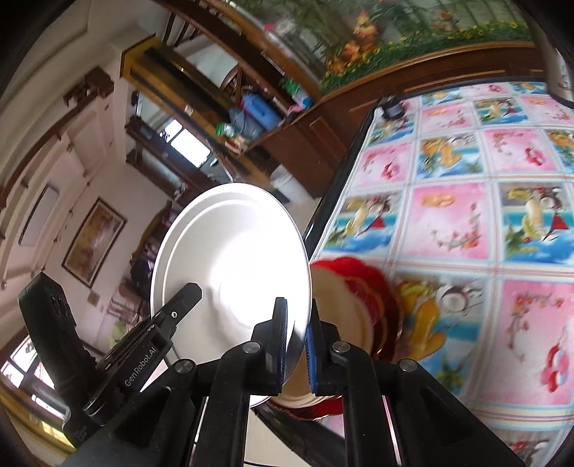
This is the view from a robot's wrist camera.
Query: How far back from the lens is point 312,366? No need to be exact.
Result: 7 cm
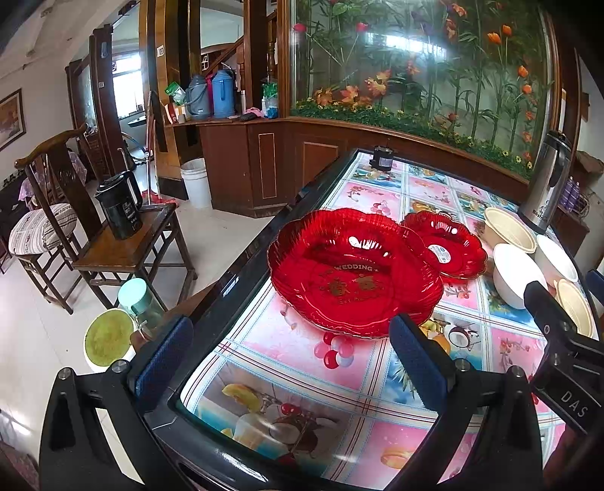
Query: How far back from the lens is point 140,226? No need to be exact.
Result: 84 cm
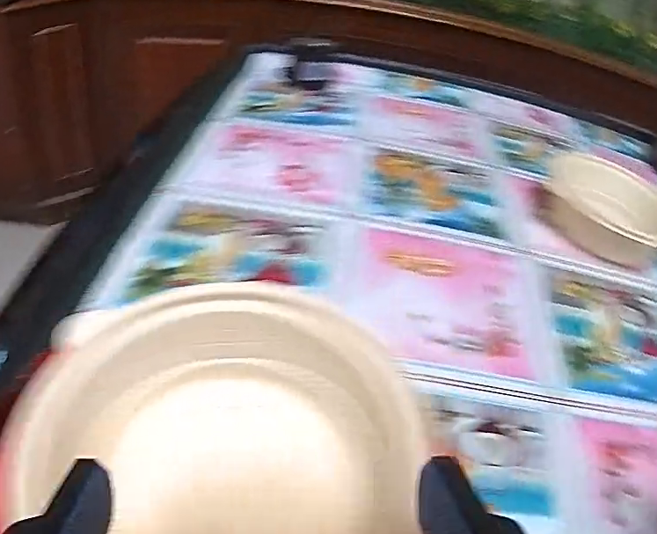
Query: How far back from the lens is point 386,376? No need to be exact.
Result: 18 cm
